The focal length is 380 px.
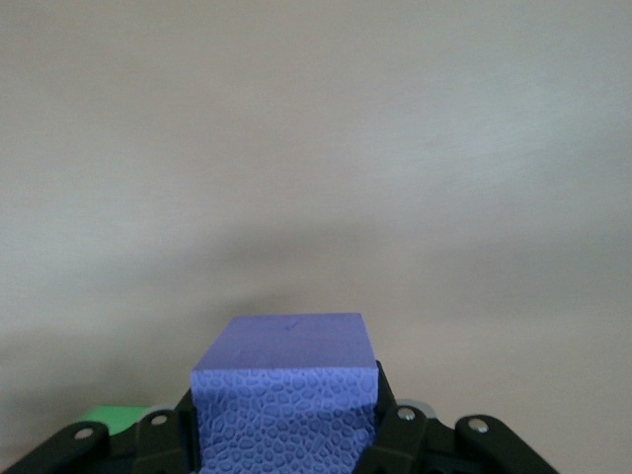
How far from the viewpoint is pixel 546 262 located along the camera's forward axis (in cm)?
31.5

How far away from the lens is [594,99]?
0.975ft

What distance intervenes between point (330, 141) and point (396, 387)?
222mm

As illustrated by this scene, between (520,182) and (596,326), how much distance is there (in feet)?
0.453

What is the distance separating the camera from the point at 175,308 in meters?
0.347

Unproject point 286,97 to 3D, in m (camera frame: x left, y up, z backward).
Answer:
(0.026, 0.118, -0.318)

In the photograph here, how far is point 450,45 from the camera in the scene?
0.302 meters

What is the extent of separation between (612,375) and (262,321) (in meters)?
0.326

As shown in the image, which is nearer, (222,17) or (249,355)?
(249,355)

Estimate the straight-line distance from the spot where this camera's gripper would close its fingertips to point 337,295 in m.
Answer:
0.172

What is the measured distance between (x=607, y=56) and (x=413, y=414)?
1.078 feet

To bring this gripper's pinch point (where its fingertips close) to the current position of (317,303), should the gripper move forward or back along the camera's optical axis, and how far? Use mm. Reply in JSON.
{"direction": "forward", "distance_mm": 172}

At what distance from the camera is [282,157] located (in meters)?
0.324

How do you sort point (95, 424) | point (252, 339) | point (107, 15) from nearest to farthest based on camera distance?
point (95, 424)
point (252, 339)
point (107, 15)

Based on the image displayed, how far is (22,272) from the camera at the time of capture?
0.356 m

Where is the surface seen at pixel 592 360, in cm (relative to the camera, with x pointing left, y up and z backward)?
(-23.3, -10.4, -32.1)

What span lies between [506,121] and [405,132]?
0.263 ft

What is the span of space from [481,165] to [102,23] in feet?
1.121

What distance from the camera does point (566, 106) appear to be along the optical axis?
300 mm

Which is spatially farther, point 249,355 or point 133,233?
point 133,233

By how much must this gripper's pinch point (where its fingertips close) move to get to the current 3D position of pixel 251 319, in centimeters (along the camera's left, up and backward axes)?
(1.9, 2.4, -0.3)

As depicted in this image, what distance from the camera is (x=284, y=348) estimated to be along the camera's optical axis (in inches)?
5.25

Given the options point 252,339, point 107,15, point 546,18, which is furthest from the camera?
point 107,15

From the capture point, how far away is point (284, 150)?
323 mm

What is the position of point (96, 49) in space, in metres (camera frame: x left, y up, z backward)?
(0.192, 0.163, -0.327)

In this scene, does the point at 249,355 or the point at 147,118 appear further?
the point at 147,118

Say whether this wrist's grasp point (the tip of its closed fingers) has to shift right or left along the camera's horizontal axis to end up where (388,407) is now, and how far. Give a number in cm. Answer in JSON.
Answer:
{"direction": "right", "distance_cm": 3.3}
